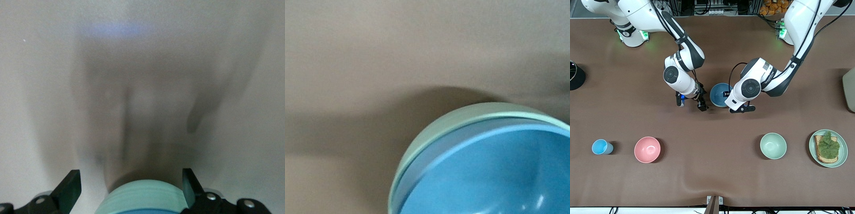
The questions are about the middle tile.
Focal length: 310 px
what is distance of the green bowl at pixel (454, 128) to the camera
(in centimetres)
~17.8 centimetres.
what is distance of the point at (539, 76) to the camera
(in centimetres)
~22.5 centimetres.
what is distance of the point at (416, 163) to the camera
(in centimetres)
~17.2 centimetres.
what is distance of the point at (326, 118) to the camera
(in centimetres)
~22.2 centimetres.
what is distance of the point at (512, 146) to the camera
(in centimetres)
~22.8 centimetres.
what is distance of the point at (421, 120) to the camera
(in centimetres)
~23.1 centimetres.
